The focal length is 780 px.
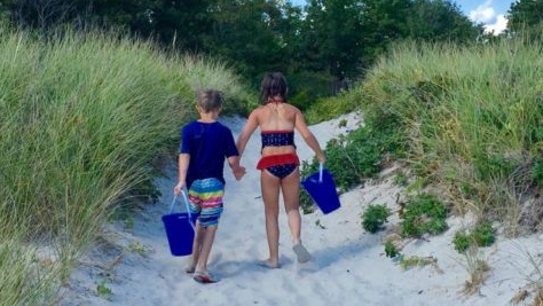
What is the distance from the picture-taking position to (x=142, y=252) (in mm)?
7287

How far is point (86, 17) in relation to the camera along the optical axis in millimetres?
28332

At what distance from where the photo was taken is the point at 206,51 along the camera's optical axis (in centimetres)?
3442

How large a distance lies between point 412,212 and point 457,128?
1.11 meters

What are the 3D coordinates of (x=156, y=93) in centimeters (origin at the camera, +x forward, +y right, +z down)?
(1180, -174, -91)

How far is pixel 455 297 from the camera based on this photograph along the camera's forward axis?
6566 millimetres

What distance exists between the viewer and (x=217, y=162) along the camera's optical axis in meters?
6.69

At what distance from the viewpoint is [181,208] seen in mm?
9219

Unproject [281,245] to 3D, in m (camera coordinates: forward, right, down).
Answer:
(8.27, 0.11, 0.98)

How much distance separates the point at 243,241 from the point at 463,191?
94.1 inches

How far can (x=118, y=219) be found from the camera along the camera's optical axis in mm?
7995

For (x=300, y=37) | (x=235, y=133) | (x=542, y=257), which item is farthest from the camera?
(x=300, y=37)

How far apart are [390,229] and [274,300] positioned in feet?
6.56

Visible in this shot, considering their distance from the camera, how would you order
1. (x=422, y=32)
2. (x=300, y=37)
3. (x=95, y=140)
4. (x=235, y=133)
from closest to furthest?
(x=95, y=140), (x=235, y=133), (x=422, y=32), (x=300, y=37)

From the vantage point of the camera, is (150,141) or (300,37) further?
(300,37)

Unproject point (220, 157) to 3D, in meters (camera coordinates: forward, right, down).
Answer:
(6.73, -0.44, 0.04)

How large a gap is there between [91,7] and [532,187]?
23828 millimetres

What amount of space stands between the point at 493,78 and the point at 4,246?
6069mm

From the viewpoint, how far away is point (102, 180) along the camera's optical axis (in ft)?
24.2

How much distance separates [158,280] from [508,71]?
5.07m

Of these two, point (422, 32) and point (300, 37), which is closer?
point (422, 32)

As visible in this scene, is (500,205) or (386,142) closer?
(500,205)

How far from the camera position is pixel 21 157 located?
6957 millimetres
